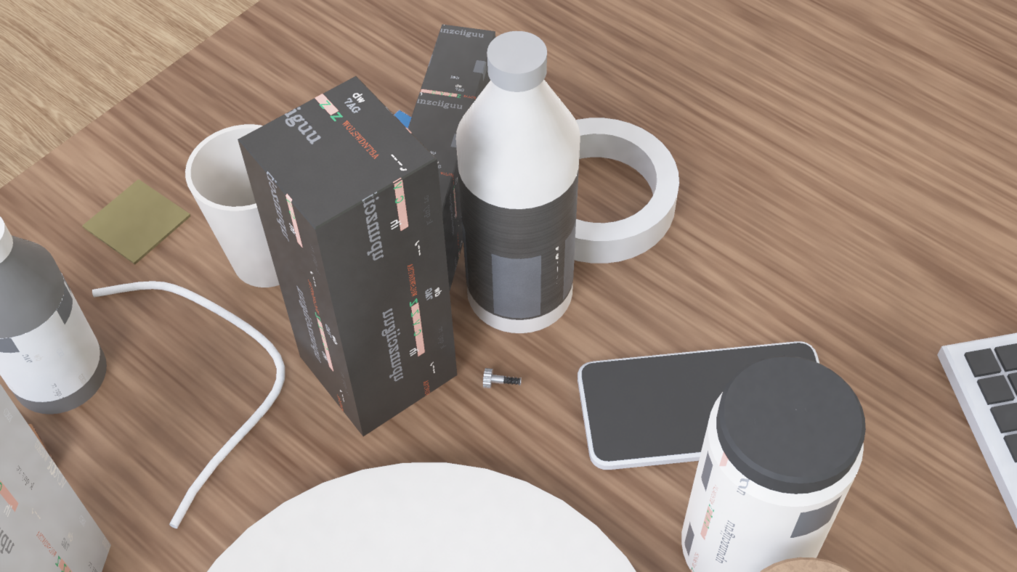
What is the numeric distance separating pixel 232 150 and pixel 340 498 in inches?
8.91

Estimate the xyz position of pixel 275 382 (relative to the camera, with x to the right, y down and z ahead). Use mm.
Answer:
(-141, 58, 754)

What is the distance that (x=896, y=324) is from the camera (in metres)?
0.776

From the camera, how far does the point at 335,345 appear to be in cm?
66.6

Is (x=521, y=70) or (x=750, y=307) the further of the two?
(x=750, y=307)

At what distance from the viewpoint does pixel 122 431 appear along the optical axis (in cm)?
74.1

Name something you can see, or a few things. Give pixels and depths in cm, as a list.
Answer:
- jar (773, 466): 55.5 cm
- tile (136, 221): 82.8 cm

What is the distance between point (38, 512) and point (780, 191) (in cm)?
50.2

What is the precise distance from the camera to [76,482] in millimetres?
722

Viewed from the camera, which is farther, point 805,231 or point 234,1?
point 234,1

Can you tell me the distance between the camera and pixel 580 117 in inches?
34.61

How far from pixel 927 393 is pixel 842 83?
25.6 centimetres

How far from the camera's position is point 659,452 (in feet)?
2.358

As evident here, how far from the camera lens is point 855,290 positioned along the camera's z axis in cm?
79.1

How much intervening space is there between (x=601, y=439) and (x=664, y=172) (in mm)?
195

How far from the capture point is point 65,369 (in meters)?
0.721

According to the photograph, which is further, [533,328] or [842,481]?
[533,328]

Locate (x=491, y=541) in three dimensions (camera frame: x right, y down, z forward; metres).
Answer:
(-0.009, 0.140, 0.687)
